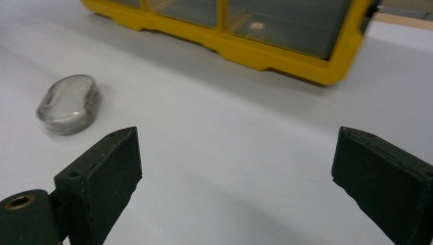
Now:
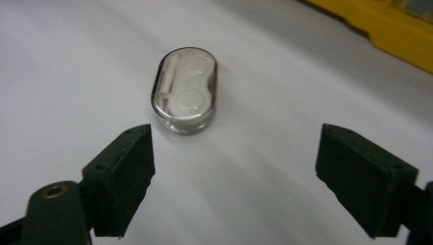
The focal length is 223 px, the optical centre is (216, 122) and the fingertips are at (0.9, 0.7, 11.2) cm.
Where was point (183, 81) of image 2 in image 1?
[67, 97]
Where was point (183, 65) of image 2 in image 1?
[69, 87]
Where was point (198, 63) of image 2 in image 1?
[81, 84]
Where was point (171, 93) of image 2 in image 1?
[55, 105]
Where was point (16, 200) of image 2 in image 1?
out of view
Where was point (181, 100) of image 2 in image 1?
[62, 109]
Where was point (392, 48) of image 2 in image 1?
[234, 58]
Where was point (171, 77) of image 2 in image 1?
[58, 95]
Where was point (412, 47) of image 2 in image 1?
[243, 55]
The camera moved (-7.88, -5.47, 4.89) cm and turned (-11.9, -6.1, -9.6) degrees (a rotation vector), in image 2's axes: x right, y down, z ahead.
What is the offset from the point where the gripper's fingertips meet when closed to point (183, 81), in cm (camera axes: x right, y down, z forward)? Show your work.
Match in image 1: (67, 97)
Lens distortion: small
Without the rotation = (67, 97) rotated by (11.9, 6.1, 9.6) degrees = (102, 29)
Shift in x = 102 - 183 = -81 px
Pixels from centre = 102 - 216 = -114 px
Depth = (focal length × move right - pixels from centre × move ahead) / shift = (223 × (-7.88) - (-114) × 4.89) / (-81) = (-1757.24 - (-557.46)) / (-81) = -1199.78 / (-81) = 14.8 cm
Right of the camera = (x - centre x) × depth / focal length = (183 - 216) × 14.8 / 223 = -2.2 cm
Down from the camera = (y - centre y) × depth / focal length = (81 - 122) × 14.8 / 223 = -2.7 cm
From the fingertips = (right, down, depth) - fingertips = (-2.2, -2.7, 14.8) - (0.9, 0.7, 11.2) = (-3.1, -3.4, 3.6) cm
Between the fingers? no
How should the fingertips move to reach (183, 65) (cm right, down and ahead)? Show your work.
Match in image 1: (69, 87)
Lens distortion: small
Without the rotation = (69, 87) rotated by (11.9, 6.1, 9.6) degrees = (104, 18)
Shift in x = 104 - 183 = -79 px
Pixels from centre = 104 - 216 = -112 px
Depth = (focal length × move right - pixels from centre × move ahead) / shift = (223 × (-7.88) - (-112) × 4.89) / (-79) = (-1757.24 - (-547.68)) / (-79) = -1209.56 / (-79) = 15.3 cm
Right of the camera = (x - centre x) × depth / focal length = (183 - 216) × 15.3 / 223 = -2.3 cm
Down from the camera = (y - centre y) × depth / focal length = (65 - 122) × 15.3 / 223 = -3.9 cm
From the fingertips = (right, down, depth) - fingertips = (-2.3, -3.9, 15.3) - (0.9, 0.7, 11.2) = (-3.2, -4.6, 4.1) cm
Between the fingers? no
